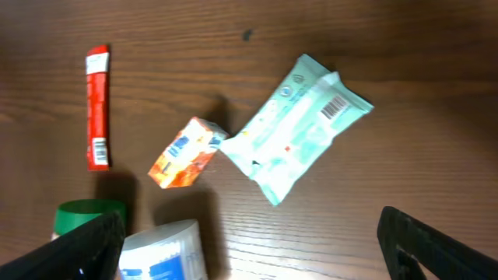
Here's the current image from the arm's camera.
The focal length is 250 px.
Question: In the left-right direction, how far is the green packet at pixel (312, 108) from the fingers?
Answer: Right by 61 mm

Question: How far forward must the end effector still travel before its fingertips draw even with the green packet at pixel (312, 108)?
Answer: Around 157 mm

